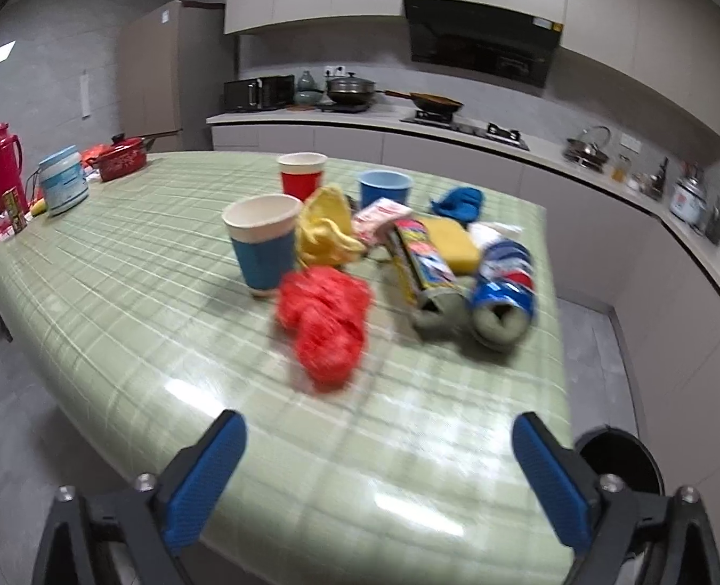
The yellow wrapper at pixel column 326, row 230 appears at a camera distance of 0.32 meters.
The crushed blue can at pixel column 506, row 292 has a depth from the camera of 0.25 meters.
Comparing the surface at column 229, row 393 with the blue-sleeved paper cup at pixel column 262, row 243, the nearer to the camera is the surface at column 229, row 393.
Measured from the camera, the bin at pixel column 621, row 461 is 0.39 meters away.
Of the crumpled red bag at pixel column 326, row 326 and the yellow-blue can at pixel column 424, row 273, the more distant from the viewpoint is the yellow-blue can.
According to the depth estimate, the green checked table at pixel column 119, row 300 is 0.30 meters from the camera.
